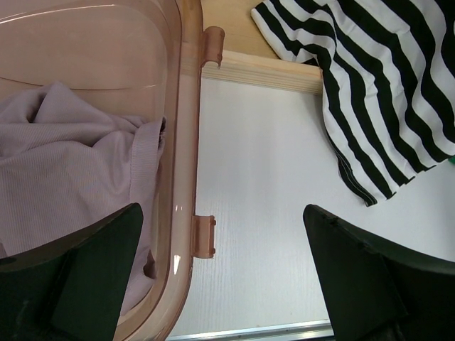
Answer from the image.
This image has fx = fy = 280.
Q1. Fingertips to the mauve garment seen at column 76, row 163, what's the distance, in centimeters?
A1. About 16.8 cm straight-line.

